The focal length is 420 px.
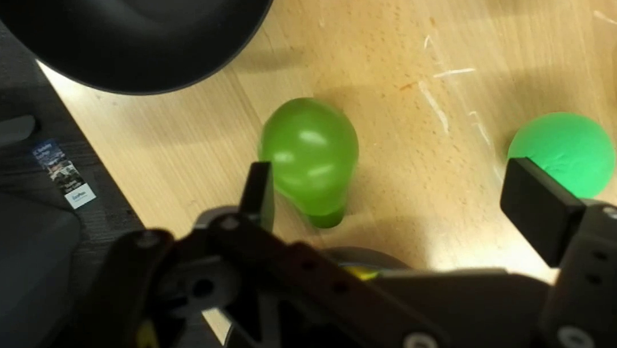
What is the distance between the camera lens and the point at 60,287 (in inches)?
48.81

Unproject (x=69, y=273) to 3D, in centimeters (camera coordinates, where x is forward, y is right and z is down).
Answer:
(127.9, -70.0, 29.2)

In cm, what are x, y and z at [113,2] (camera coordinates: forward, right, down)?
(29.1, -13.3, -11.7)

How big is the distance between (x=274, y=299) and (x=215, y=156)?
244mm

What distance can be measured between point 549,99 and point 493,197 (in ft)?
0.25

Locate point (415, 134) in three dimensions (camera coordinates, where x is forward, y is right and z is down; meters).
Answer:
(0.296, 0.077, -0.029)

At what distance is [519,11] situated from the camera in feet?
0.87

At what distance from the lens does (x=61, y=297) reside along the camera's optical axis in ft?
4.16

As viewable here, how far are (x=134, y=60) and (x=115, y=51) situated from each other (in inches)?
0.59

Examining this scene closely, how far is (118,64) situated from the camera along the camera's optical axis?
0.887 feet

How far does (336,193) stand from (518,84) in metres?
0.15

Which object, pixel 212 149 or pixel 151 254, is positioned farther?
pixel 212 149

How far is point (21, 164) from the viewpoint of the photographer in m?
1.20

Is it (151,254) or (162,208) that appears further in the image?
(162,208)

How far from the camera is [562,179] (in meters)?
0.24

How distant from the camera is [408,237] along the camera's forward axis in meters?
0.32

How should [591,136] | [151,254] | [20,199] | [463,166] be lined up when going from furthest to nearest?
[20,199], [463,166], [591,136], [151,254]

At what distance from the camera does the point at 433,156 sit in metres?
0.30

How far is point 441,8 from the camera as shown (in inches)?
10.75

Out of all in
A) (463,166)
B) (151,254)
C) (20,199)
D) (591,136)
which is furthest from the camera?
(20,199)

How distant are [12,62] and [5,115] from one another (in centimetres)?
14.5
